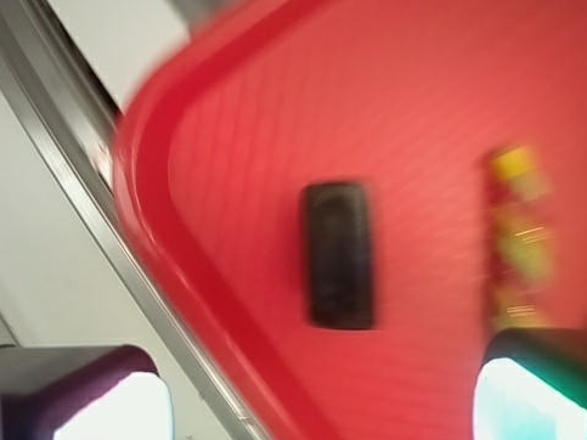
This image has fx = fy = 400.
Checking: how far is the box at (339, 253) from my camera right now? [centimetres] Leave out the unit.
16.6
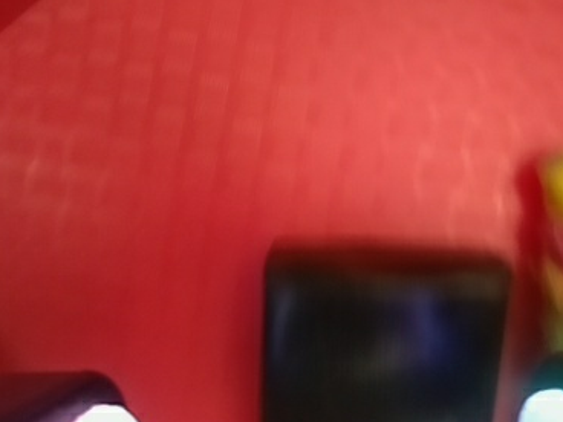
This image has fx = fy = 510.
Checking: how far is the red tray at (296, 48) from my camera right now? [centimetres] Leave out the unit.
13.8
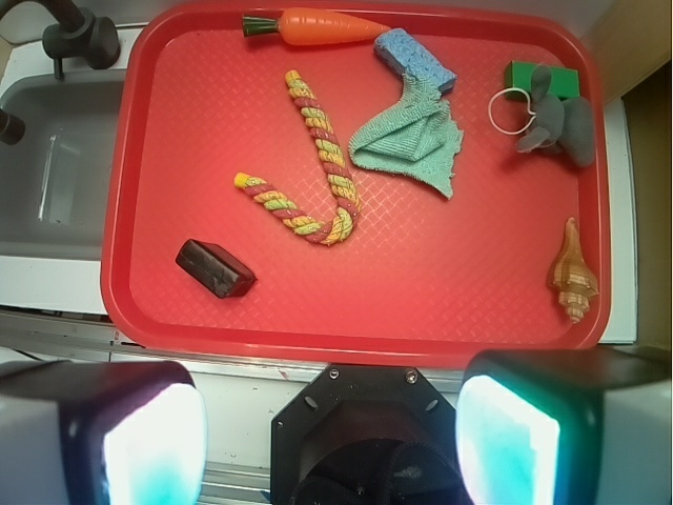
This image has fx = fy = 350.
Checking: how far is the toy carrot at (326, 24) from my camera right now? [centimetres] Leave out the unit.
31.6
